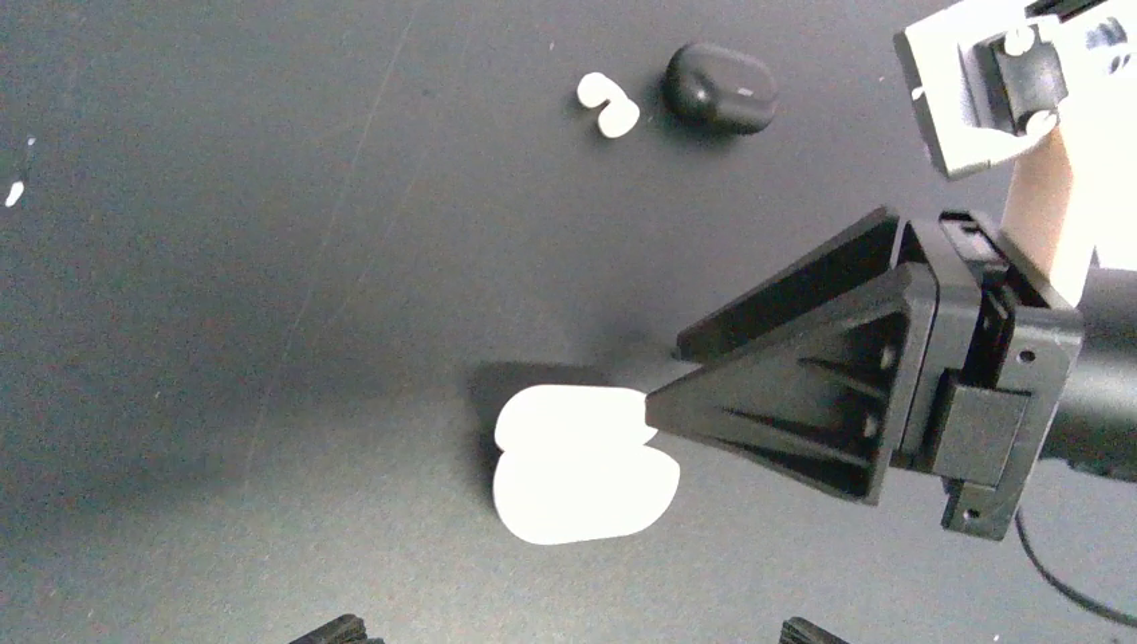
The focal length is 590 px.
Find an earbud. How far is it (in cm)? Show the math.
Pixel: (598, 90)
Edges: (582, 78), (630, 131)
Size in pixels = sqrt((630 - 582)^2 + (131 - 78)^2) = 72 px
True size: about 2.9 cm
Depth = focal length * true size / size in pixels = 590 * 2.9 / 72 = 23.8 cm
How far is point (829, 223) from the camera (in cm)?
33.3
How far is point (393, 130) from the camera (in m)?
0.195
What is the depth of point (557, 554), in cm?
19.8
